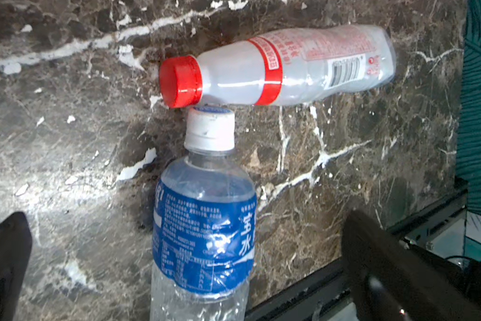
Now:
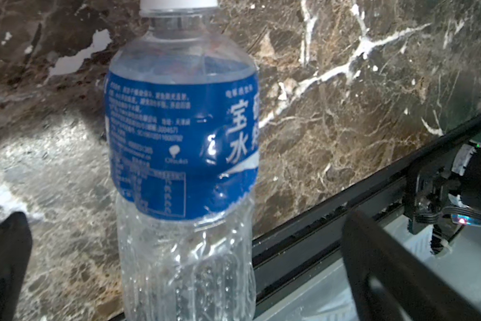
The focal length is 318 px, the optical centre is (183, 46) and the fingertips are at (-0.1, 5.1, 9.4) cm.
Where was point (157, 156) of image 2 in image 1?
[197, 248]
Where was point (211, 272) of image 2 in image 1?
out of view
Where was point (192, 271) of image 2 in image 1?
out of view
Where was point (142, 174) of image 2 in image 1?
[185, 260]
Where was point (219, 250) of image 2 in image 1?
[228, 317]
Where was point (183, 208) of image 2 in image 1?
[210, 285]
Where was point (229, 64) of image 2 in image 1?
[242, 188]
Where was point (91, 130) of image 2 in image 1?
[135, 220]
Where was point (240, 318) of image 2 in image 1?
out of view
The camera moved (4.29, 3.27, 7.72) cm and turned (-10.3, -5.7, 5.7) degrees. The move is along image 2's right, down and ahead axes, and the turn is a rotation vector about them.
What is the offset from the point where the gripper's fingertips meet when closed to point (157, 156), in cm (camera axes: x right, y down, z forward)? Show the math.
Same point in image 1: (197, 248)
Lens distortion: small
Without the rotation = (197, 248) rotated by (10.3, 5.7, -5.7) degrees = (242, 174)
Shift in x = 242 - 157 = 85 px
Pixels from centre = 242 - 183 = 59 px
Depth = (focal length · move right - pixels from centre · move ahead) / shift = (318 · 4.29 - 59 · 7.72) / 85 = (1364.22 - 455.48) / 85 = 908.74 / 85 = 10.7 cm
Right of the camera ≈ -0.9 cm
Down from the camera ≈ 3.4 cm
Offset = (right, down, depth) - fingertips = (-0.9, 3.4, 10.7) - (-0.1, 5.1, 9.4) = (-0.8, -1.7, 1.3) cm
If I closed now, would that point be between the fingertips? no
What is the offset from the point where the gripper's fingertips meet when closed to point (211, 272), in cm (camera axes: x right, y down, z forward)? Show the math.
Same point in image 1: out of view, so can't triangulate
Estimated depth ≈ 11.9 cm
Right of the camera ≈ 1.1 cm
Down from the camera ≈ 7.9 cm
Offset = (right, down, depth) - fingertips = (1.1, 7.9, 11.9) - (-0.1, 5.1, 9.4) = (1.2, 2.8, 2.5) cm
If I closed now, would that point be between the fingertips? no
